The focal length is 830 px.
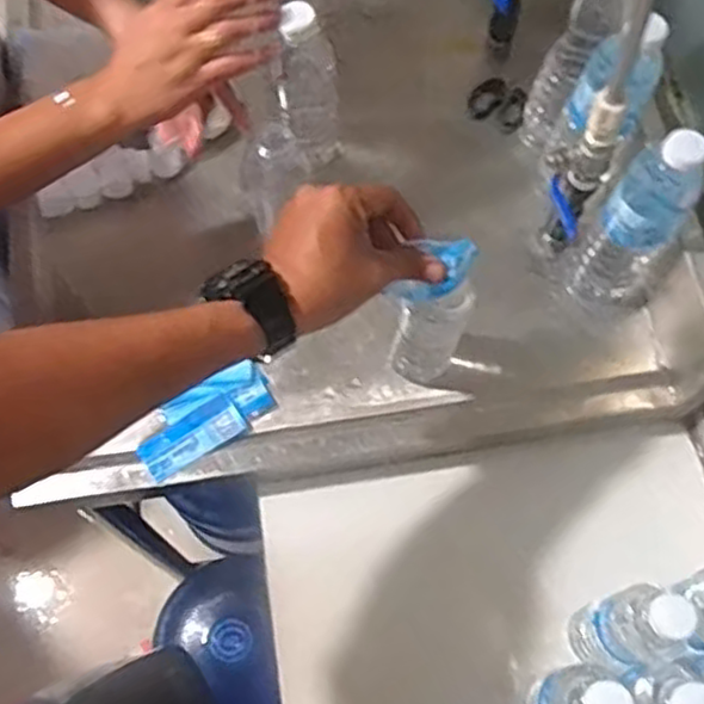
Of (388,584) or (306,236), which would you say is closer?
(306,236)

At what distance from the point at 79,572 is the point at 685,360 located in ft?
4.10

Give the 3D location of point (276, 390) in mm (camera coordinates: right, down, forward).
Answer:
(-73, 38, 788)

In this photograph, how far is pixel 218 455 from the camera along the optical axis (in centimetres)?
75.1

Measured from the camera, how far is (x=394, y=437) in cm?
76.1

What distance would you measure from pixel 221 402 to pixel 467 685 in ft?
1.10

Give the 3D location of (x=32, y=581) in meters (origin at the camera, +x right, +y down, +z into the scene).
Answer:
(-0.621, 0.449, 1.579)

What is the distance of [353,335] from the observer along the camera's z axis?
81.7 cm

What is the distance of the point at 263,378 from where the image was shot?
0.78m

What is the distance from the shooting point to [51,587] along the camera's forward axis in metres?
1.58

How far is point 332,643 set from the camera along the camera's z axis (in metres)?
0.74

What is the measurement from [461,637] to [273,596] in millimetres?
174

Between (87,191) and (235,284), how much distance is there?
0.38 meters

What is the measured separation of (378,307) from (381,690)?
36.4cm

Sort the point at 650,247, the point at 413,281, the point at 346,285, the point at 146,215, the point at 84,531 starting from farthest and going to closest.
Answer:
1. the point at 84,531
2. the point at 146,215
3. the point at 650,247
4. the point at 413,281
5. the point at 346,285

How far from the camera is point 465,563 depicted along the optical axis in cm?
75.9

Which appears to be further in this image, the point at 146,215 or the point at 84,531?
the point at 84,531

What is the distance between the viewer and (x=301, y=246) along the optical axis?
1.870 feet

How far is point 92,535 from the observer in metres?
1.61

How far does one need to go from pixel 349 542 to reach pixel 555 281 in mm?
330

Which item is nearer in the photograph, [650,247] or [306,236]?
[306,236]

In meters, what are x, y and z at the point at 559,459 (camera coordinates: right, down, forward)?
(0.198, 0.105, 0.794)

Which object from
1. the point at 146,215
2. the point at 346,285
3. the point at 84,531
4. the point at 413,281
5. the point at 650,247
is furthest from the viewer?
the point at 84,531
